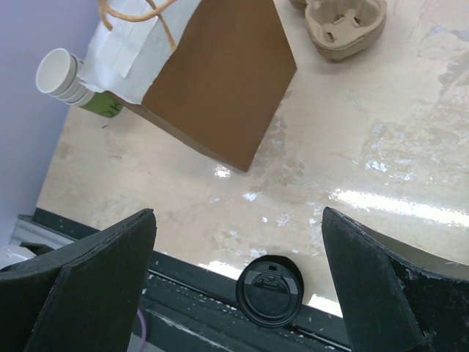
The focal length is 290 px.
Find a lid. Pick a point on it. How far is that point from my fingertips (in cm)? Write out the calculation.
Where the fingertips would meet: at (237, 215), depth ~ 14.9 cm
Lid: at (269, 285), depth ~ 40.4 cm
Ahead = object depth - fingertip depth = 40.4 - 14.9 = 25.5 cm
Right of the fingertips ~ 4.2 cm
Down from the fingertips ~ 13.0 cm
Distance = sqrt(ahead**2 + right**2 + down**2) = sqrt(25.5**2 + 4.2**2 + 13.0**2) = 28.9 cm
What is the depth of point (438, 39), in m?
0.434
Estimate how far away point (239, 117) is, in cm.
41.6
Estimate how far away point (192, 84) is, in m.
0.308
